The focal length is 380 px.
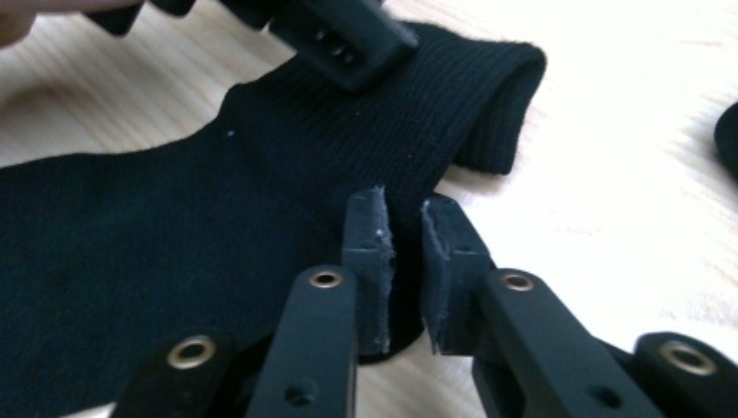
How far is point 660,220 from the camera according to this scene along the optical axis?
113 mm

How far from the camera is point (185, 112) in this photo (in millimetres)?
141

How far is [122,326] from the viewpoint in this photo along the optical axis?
0.094 meters

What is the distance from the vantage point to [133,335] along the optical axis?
92mm

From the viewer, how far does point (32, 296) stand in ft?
0.354

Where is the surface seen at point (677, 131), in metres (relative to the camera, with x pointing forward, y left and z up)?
(0.127, -0.105, 0.026)

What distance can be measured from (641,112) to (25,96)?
0.233m

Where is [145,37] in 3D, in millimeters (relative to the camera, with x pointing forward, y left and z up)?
(162, 96, 74)

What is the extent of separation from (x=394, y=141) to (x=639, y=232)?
0.078 metres

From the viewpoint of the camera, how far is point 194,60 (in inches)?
6.05

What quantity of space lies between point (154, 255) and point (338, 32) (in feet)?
0.276

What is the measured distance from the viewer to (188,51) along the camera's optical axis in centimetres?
15.6

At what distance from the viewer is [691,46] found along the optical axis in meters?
0.145

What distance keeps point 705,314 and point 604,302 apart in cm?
2.6

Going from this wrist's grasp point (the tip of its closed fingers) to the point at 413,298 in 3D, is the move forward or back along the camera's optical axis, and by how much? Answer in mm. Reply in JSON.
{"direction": "back", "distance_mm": 21}

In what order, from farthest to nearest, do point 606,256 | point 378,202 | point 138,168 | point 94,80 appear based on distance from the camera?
point 94,80 → point 138,168 → point 606,256 → point 378,202

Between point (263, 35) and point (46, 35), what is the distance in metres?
0.097

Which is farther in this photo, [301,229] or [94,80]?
[94,80]

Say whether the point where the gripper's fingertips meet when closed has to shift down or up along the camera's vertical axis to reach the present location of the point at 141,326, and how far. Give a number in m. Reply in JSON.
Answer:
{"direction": "down", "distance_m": 0.023}

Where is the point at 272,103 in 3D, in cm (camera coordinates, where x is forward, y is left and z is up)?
(11.9, 3.0, 3.3)

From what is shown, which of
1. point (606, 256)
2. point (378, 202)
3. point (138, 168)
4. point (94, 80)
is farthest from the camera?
point (94, 80)

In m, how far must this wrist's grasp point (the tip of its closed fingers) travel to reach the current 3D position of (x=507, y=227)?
0.033

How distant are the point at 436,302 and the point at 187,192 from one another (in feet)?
0.297

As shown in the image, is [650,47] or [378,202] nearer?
[378,202]

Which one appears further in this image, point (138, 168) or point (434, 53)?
point (138, 168)

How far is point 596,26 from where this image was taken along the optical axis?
0.152 meters

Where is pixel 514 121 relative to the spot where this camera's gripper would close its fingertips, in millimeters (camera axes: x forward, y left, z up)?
(1, -35, 33)
